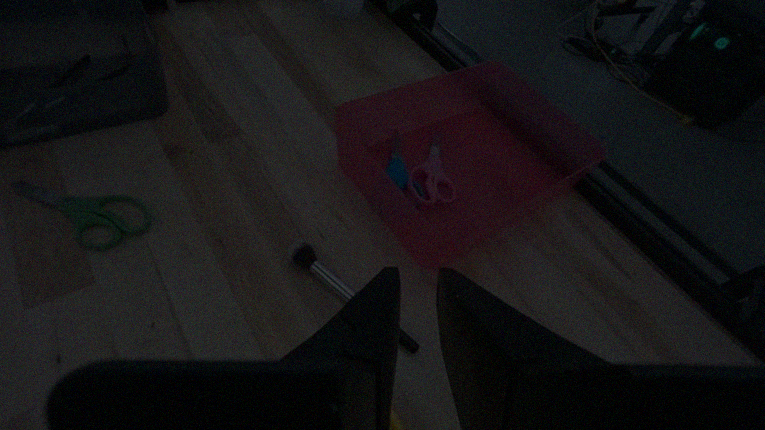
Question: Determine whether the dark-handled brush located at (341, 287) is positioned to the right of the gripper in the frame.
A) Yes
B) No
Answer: B

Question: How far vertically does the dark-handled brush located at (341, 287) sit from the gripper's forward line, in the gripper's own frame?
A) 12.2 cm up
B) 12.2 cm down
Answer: B

